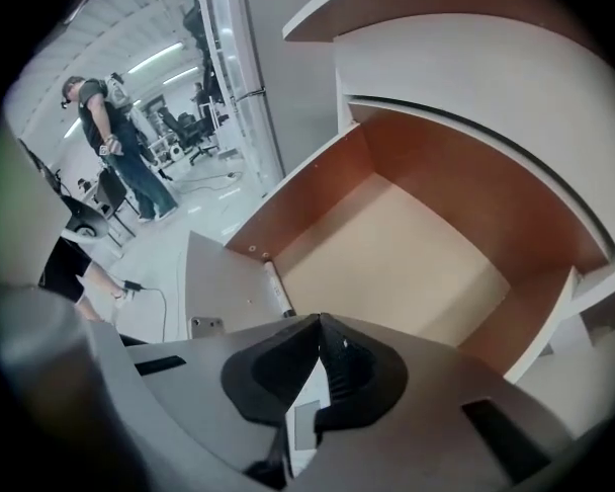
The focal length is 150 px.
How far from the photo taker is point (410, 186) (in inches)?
6.92

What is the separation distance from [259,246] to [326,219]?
118mm

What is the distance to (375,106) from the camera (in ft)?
0.389

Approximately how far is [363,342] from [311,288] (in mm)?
161

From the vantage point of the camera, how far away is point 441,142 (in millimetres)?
88

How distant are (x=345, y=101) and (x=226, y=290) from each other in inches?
10.99

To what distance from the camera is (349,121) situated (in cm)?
16.5

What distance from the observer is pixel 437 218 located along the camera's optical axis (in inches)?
6.23

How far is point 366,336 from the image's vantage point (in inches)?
2.86

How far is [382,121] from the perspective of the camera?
129 mm

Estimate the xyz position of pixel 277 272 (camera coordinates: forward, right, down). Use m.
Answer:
(0.265, -0.052, 0.047)

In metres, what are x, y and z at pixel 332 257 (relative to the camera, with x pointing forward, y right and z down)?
(0.223, 0.037, 0.017)

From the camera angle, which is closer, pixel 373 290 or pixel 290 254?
pixel 373 290

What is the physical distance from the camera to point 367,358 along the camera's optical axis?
6.0 cm

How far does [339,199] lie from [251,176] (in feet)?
4.543

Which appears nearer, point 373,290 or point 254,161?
point 373,290

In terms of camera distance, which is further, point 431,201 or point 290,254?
point 290,254

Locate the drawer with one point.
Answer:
(464,176)
